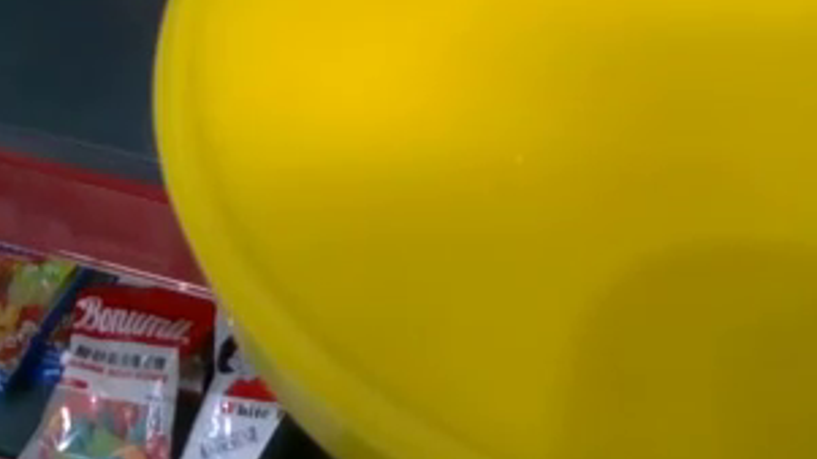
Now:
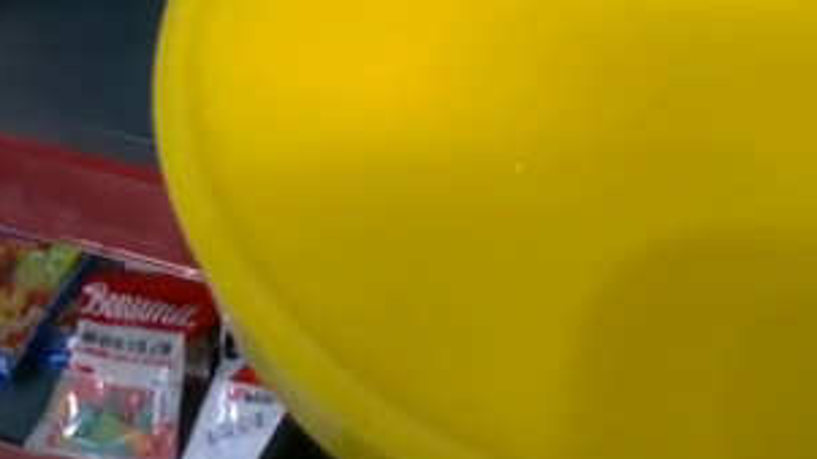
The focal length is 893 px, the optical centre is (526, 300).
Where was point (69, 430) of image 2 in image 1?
[62, 445]
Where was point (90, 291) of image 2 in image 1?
[84, 306]
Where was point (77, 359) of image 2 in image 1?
[70, 374]
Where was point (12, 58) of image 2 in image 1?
[8, 75]
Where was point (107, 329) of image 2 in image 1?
[100, 344]
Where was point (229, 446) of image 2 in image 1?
out of view
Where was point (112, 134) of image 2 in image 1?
[107, 150]
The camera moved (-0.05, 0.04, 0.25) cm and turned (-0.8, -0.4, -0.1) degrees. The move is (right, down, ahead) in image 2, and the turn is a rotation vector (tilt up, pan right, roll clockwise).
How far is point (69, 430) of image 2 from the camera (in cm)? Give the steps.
In image 1: (62, 445)
Lens distortion: small
Corrected for the turn = (62, 445) rotated by (0.8, 0.4, 0.1) degrees = (71, 431)
Shift in x = 71 - 69 = 2 px, too small to triangulate
Depth by eye ≈ 70.0 cm
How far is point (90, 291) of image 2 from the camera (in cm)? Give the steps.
In image 1: (84, 306)
Lens distortion: small
Corrected for the turn = (84, 306) rotated by (0.8, 0.4, 0.1) degrees = (92, 293)
Shift in x = 92 - 90 = 2 px, too small to triangulate
Depth by eye ≈ 73.7 cm
